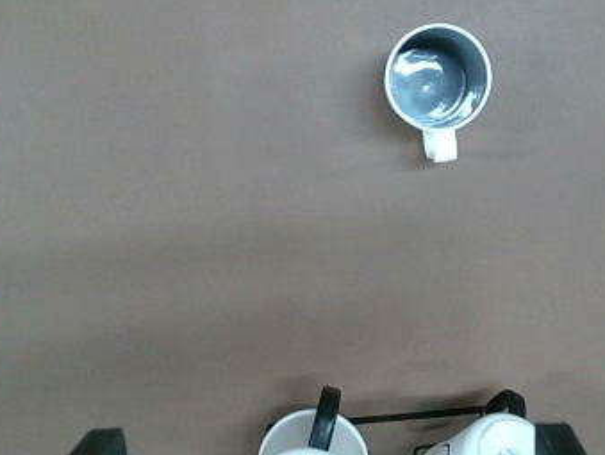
* **measured distance the point at (500,182) to the point at (172,423) (centimetres):** 38.3
* **measured distance the point at (459,420) to the point at (397,380) (centimetres):** 7.1
* **measured distance the point at (273,209) to the point at (466,454) (centimetres):** 26.8
